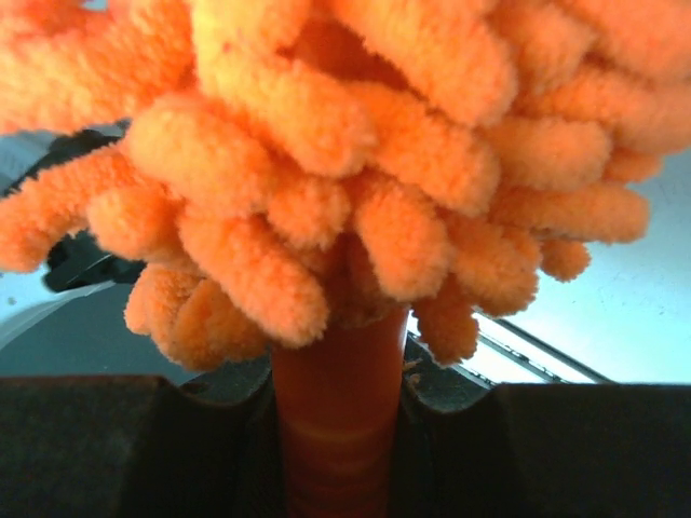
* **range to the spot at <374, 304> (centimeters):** 7
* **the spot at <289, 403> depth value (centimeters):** 8
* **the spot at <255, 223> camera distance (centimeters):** 6
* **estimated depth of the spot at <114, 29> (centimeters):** 5
